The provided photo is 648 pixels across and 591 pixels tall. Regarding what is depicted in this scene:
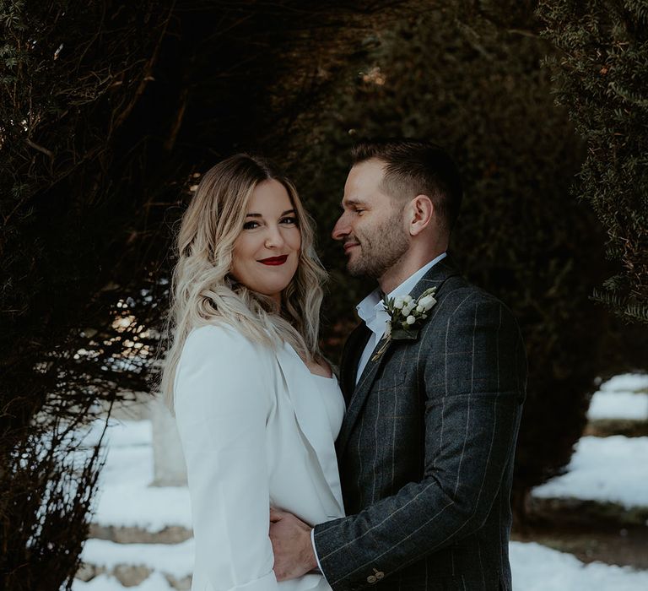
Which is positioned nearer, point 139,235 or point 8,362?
point 8,362

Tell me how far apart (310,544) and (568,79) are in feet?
4.91

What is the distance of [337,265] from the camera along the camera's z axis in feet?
25.8

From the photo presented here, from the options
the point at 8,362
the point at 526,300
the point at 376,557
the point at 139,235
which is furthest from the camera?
the point at 526,300

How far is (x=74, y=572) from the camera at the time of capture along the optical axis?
3.58 meters

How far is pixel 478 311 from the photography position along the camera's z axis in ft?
7.90

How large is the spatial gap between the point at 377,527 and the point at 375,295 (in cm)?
100

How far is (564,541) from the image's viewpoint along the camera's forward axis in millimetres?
8336

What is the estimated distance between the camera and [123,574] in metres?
6.94

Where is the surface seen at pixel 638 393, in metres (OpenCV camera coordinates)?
(8.13, 2.54, 20.89)

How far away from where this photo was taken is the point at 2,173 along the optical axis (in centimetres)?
242

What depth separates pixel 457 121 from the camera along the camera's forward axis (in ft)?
25.4

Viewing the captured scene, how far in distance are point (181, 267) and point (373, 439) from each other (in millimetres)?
872

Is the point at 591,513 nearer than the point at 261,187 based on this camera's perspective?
No

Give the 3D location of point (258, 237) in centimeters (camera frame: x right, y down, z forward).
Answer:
(-22, -20, 276)

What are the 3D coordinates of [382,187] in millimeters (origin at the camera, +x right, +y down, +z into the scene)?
(211, -391, 2912)

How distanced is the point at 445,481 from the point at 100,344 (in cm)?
173

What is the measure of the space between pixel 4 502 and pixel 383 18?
2602 millimetres

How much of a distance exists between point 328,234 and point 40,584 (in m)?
4.81

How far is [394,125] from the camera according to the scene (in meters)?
8.07

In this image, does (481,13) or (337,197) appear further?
(337,197)

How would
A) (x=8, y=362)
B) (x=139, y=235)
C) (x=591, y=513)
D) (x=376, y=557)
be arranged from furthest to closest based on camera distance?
(x=591, y=513), (x=139, y=235), (x=8, y=362), (x=376, y=557)

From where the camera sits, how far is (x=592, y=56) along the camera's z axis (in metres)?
2.12
